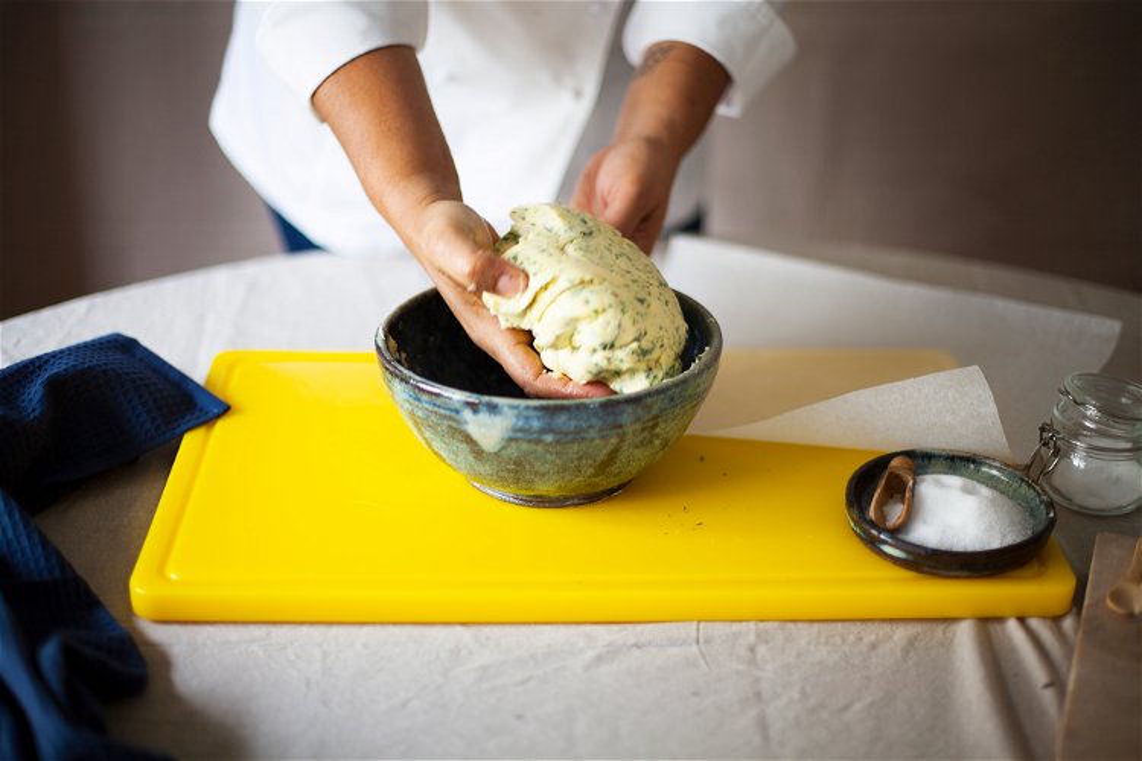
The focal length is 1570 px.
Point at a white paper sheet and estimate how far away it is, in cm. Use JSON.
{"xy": [897, 320], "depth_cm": 124.2}
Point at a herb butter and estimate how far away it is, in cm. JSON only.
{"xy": [590, 300], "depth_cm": 89.1}
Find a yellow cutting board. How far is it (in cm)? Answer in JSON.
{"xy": [489, 557], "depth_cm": 89.8}
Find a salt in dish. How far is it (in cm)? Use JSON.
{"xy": [955, 515], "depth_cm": 89.3}
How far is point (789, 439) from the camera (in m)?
1.021
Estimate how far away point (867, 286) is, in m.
1.287
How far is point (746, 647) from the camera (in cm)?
85.5
